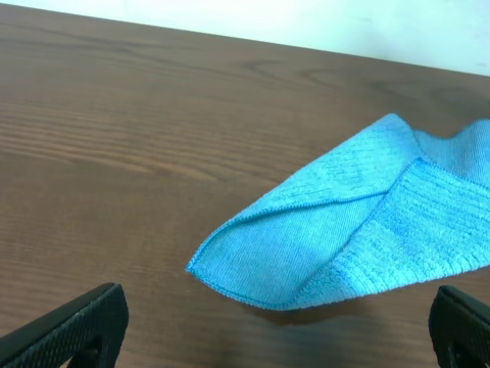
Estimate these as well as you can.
Depth-wise, along the approach, the cloth at column 403, row 211 lies in front of the fingers by 194 mm.
Horizontally, the cloth at column 403, row 211 is offset from the gripper to the right.
